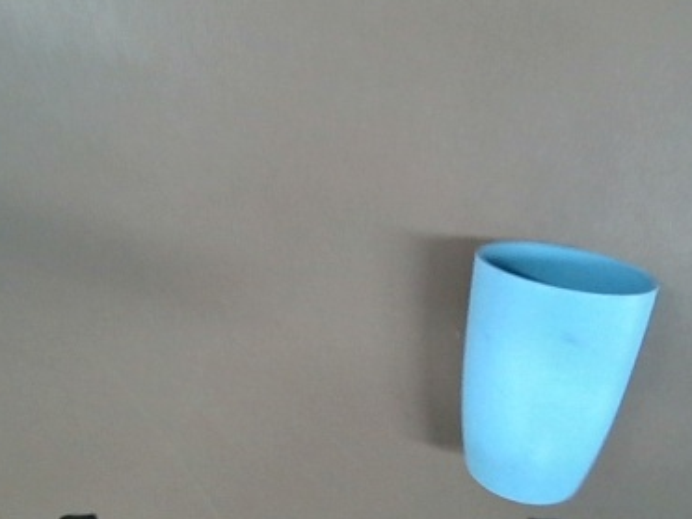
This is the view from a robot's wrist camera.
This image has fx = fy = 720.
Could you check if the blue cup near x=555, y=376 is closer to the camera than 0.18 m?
no
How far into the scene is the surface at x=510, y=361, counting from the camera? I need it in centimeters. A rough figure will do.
Estimated at 31 cm.
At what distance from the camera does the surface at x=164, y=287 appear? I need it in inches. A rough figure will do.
I'd say 14 in.
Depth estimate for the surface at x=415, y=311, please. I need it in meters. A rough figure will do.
It's roughly 0.36 m from the lens.
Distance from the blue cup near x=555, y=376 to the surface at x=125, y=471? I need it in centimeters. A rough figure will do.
Around 22 cm.
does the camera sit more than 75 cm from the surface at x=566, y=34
no
